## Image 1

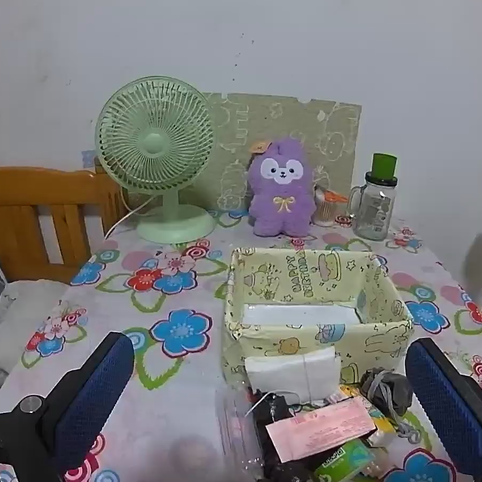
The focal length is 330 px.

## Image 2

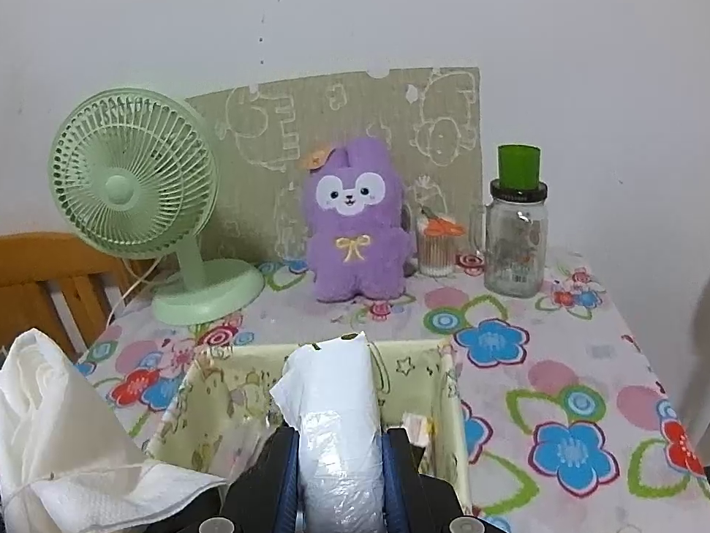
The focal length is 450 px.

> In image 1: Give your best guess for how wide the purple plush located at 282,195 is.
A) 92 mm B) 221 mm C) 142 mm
C) 142 mm
